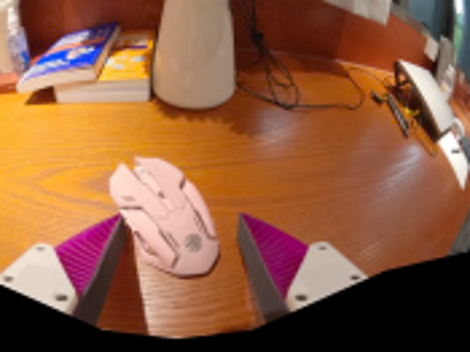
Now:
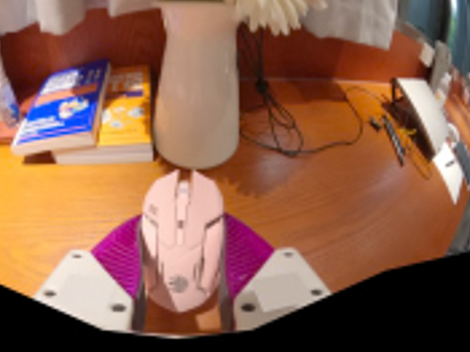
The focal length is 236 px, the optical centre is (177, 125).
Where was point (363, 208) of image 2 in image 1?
[366, 165]
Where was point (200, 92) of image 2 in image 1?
[194, 26]
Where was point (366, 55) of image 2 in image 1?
[368, 39]
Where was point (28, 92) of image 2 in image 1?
[40, 50]
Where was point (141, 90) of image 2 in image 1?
[145, 44]
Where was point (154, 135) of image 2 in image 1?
[152, 78]
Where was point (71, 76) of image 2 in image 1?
[82, 34]
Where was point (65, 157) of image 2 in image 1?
[66, 94]
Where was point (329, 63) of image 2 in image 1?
[330, 42]
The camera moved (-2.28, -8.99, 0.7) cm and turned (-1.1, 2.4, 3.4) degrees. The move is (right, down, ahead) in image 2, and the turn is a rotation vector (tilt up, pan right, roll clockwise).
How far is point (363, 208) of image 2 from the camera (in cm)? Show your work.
In image 1: (366, 165)
Lens distortion: too large to triangulate
Depth by eye ≈ 25.2 cm
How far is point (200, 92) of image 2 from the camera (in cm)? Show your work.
In image 1: (194, 26)
Lens distortion: too large to triangulate
Depth by eye ≈ 26.0 cm
